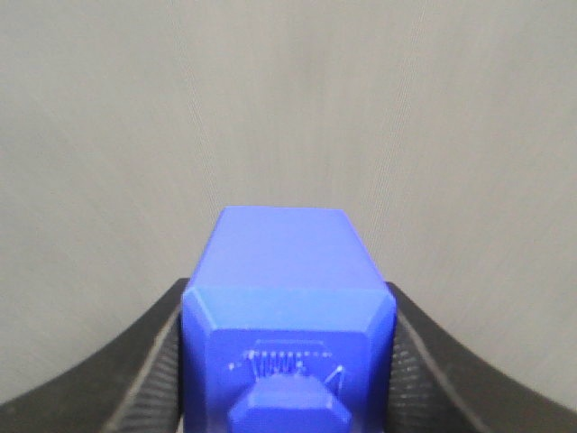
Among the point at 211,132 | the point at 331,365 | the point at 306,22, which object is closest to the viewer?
the point at 331,365

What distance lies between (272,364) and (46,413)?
0.040 metres

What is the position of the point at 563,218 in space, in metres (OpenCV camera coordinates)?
(0.208, 0.013, 0.341)

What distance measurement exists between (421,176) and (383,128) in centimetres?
4.9

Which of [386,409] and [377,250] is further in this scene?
[377,250]

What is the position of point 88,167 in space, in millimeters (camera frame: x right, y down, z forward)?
(-156, -27, 351)

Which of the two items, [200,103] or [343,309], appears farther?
[200,103]

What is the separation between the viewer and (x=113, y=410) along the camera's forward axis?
70 mm

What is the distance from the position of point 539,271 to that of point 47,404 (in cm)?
33.8

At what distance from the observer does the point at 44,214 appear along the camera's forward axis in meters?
0.339

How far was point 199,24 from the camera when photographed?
0.391m

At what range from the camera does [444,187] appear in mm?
348

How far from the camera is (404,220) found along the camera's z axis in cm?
34.1

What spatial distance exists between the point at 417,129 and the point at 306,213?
0.229 meters

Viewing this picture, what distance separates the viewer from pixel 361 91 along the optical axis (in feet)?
1.225

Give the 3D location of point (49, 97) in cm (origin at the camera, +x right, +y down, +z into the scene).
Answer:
(-19.6, -8.6, 36.9)

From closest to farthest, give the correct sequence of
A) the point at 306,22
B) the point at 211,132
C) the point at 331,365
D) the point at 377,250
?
the point at 331,365 → the point at 377,250 → the point at 211,132 → the point at 306,22

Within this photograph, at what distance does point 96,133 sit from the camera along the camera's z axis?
36.0 centimetres

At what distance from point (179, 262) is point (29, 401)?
0.827ft

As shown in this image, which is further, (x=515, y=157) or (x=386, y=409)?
(x=515, y=157)

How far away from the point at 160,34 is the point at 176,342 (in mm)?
353

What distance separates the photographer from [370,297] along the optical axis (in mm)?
96

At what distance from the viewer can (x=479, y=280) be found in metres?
0.328
